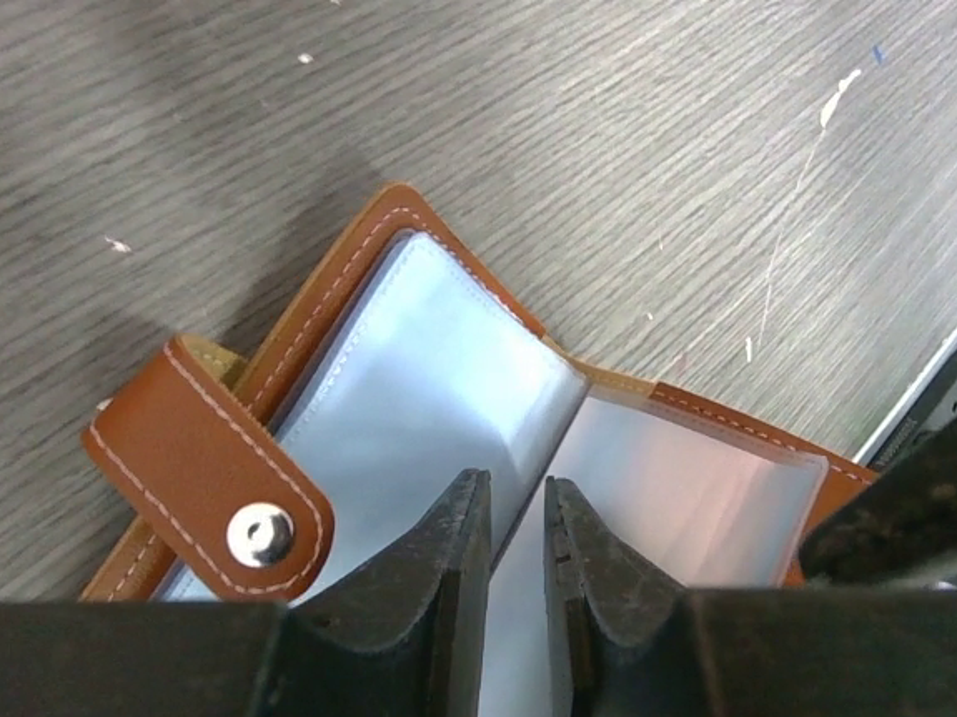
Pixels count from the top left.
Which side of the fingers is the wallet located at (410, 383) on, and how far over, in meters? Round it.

0.02 m left

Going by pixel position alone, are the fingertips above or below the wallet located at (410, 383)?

below

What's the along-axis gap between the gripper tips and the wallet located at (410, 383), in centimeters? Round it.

about 1 cm

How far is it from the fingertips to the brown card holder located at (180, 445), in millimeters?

about 67 mm

